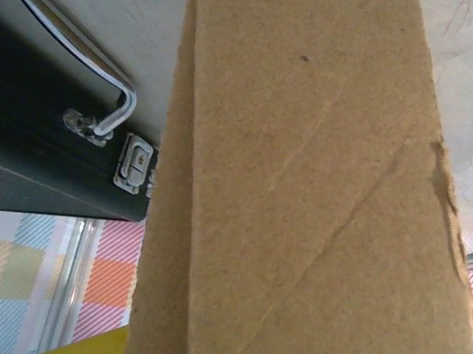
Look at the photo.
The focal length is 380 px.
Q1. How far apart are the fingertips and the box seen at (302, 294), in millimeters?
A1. 38 millimeters

